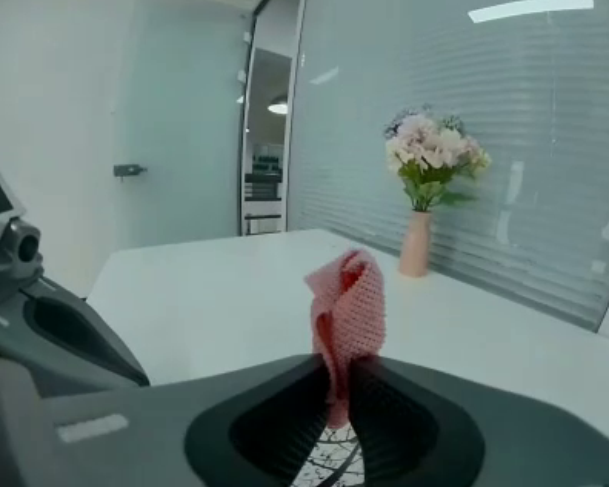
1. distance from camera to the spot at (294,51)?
approx. 33.7 inches
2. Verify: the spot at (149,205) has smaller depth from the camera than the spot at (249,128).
yes
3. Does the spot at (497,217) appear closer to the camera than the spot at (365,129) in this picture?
yes
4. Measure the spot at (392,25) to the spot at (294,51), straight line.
approx. 22.2 inches
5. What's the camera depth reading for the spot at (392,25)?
approx. 17.6 inches
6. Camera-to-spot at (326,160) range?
approx. 29.9 inches
